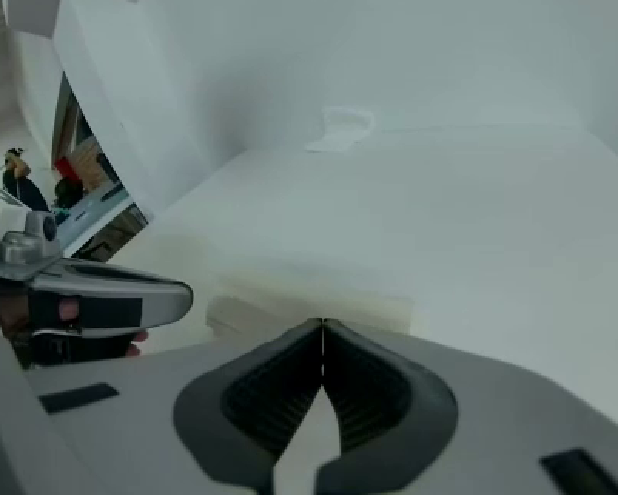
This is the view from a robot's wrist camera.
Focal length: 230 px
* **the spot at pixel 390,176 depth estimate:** 29.7 cm
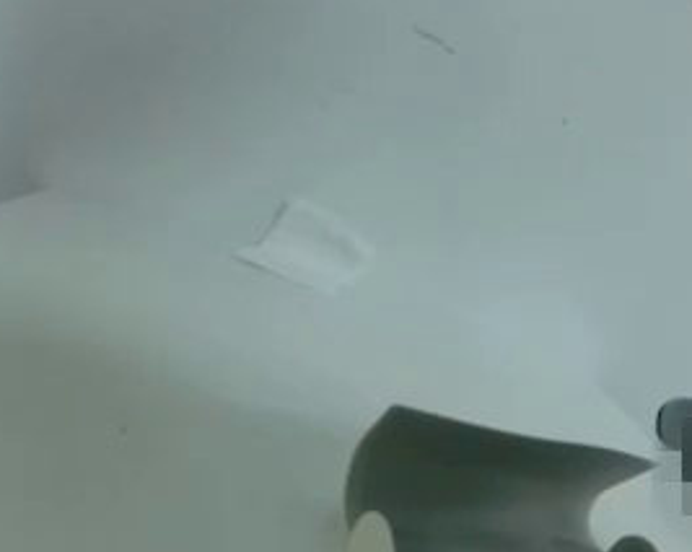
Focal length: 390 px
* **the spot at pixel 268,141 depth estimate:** 44.5 cm
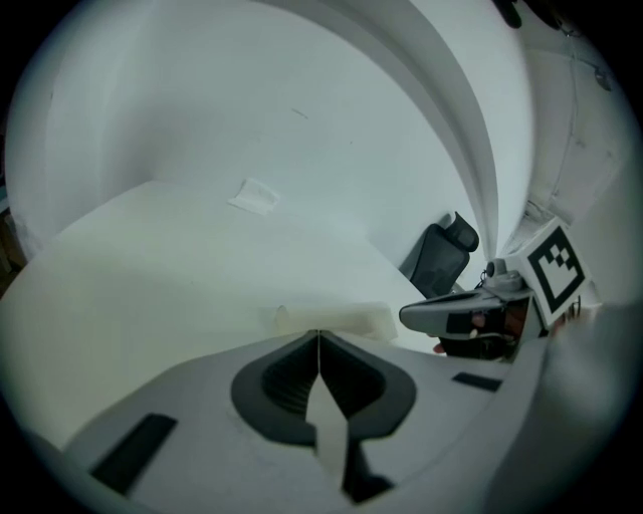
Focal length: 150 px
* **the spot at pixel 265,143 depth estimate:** 33.4 cm
